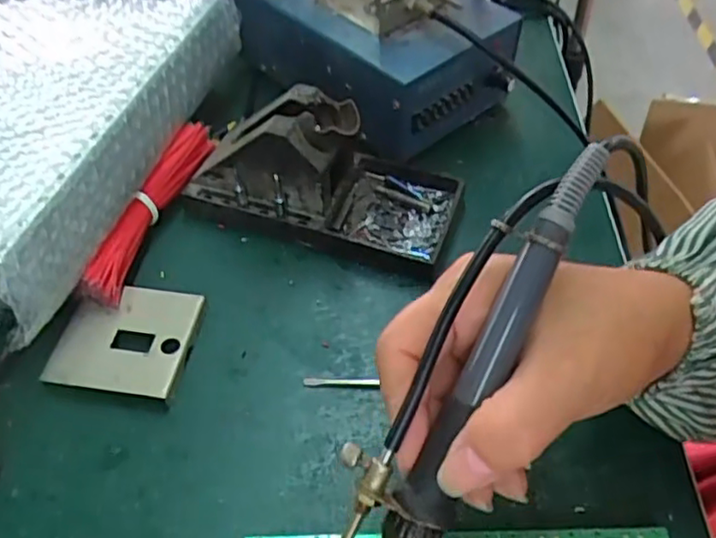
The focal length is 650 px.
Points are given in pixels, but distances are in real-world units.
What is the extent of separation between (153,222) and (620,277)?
0.272m

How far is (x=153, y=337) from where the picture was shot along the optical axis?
338 millimetres

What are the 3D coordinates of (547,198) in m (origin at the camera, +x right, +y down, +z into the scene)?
(0.062, -0.023, 0.214)

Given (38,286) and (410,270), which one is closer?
(38,286)

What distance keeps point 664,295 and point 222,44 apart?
1.111 ft

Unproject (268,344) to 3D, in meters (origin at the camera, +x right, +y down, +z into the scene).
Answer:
(-0.048, 0.040, 0.346)

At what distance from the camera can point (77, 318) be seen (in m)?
0.345

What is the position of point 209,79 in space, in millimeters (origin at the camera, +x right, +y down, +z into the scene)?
(-99, -126, 432)

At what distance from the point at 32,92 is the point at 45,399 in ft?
0.600

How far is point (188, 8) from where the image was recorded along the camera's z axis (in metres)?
0.429

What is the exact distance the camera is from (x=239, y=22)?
18.29 inches

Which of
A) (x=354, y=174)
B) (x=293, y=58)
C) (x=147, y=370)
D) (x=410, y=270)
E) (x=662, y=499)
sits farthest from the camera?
(x=293, y=58)

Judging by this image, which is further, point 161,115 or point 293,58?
point 293,58

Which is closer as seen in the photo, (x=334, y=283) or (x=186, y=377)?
(x=186, y=377)

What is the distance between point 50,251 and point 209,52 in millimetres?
187

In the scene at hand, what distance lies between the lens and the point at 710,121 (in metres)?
1.026

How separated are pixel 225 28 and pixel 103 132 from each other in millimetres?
149

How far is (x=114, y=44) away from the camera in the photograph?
1.342 feet

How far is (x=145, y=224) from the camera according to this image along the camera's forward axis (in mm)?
387

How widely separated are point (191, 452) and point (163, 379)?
0.127 ft

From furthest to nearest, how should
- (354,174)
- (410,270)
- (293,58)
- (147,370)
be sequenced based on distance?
(293,58)
(354,174)
(410,270)
(147,370)

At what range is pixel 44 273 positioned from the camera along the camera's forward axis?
31.0cm

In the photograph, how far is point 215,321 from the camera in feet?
1.152
